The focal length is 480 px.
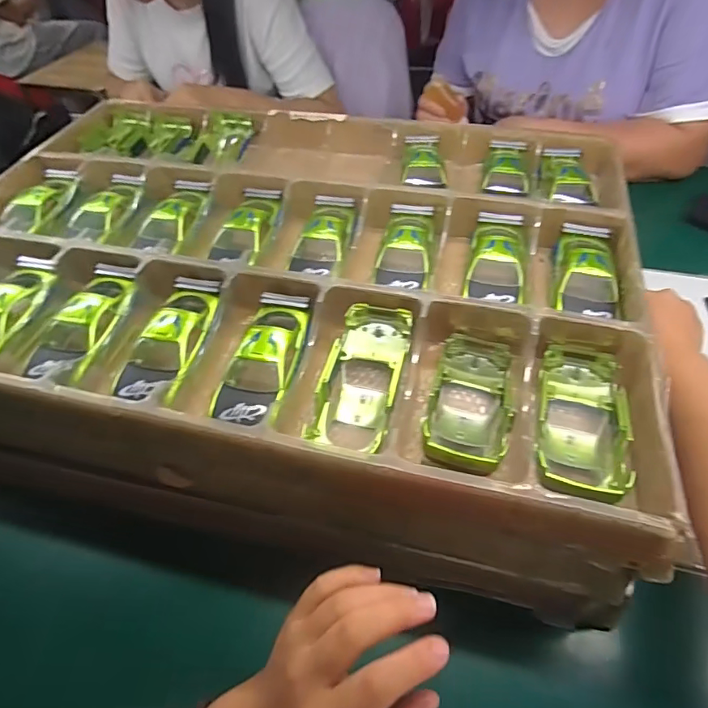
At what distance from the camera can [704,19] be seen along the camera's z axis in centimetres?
65.9

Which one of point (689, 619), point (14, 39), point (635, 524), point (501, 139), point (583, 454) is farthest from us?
point (14, 39)

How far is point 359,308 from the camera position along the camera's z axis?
1.251 feet

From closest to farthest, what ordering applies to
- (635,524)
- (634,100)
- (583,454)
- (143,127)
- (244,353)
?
(635,524)
(583,454)
(244,353)
(143,127)
(634,100)

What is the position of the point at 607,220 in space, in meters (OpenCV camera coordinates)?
(0.231, -0.121, 0.443)

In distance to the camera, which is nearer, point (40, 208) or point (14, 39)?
point (40, 208)

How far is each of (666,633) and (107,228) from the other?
0.633 m

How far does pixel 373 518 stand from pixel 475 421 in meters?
0.100

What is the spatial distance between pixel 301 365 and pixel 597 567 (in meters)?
0.232

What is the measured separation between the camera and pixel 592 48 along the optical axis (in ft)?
2.410

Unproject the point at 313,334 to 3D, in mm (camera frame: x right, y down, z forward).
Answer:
(-31, -14, 368)

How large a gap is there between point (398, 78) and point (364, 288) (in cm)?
81.8

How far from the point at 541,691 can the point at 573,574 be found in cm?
17.6

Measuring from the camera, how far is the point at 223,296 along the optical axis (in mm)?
395

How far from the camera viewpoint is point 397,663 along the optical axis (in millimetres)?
229

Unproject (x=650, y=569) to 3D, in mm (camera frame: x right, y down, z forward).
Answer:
(176, 128, 282)

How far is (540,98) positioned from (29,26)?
2.245 metres

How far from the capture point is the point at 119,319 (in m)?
0.399

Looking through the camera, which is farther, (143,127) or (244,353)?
(143,127)

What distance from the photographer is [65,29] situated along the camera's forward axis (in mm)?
2150

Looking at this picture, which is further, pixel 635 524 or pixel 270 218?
pixel 270 218

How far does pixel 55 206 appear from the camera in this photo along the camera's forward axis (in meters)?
0.513

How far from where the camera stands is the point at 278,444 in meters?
0.288
